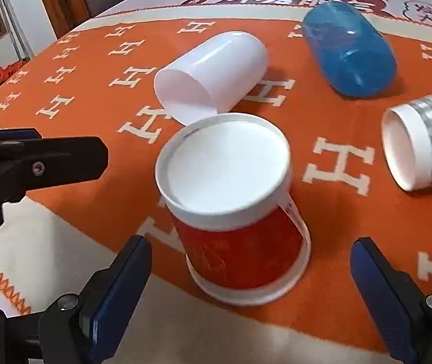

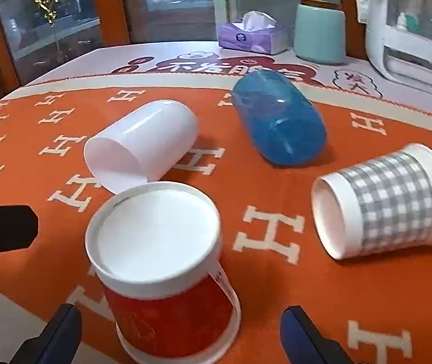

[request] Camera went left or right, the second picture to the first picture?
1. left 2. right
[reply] 1
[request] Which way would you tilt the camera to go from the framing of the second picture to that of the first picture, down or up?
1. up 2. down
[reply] 2
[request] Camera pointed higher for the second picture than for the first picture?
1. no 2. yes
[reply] 2
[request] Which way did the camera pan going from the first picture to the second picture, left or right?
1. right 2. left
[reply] 1
